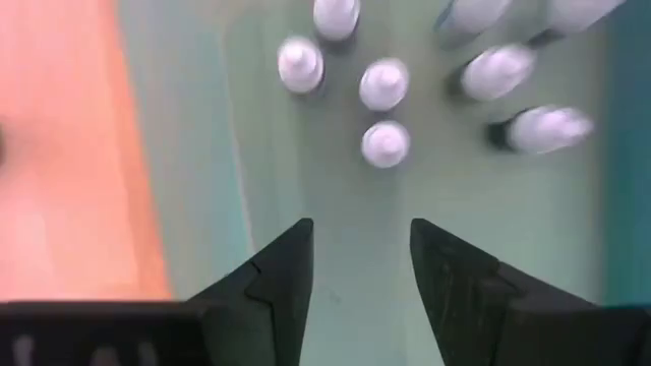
Width across the tiny bottle seen at (385, 141), please.
Roughly 0.019 metres
At what distance from the camera does the tiny bottle seen at (385, 141) appear?
Roughly 0.124 metres
